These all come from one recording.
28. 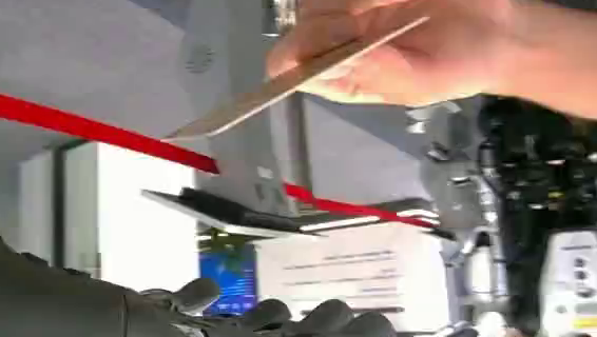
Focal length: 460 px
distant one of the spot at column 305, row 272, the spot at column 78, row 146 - the spot at column 305, row 272
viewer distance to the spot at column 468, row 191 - 6 ft
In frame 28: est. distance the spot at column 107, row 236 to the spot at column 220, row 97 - 7 ft
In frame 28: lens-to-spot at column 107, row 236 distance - 10 ft
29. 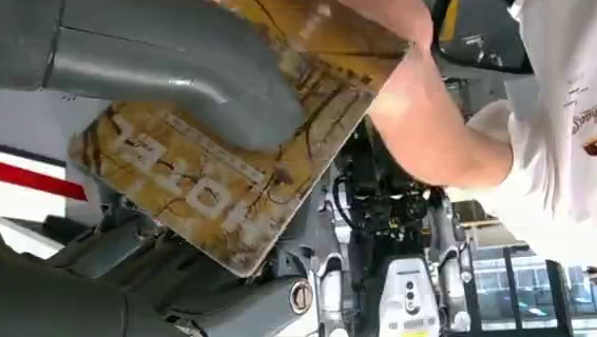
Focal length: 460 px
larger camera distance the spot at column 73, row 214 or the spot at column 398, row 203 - the spot at column 398, row 203
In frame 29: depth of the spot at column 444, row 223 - 7 ft
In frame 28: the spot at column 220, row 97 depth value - 4 ft
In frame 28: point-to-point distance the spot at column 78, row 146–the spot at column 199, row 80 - 8 ft
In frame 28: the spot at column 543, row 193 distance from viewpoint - 6 ft
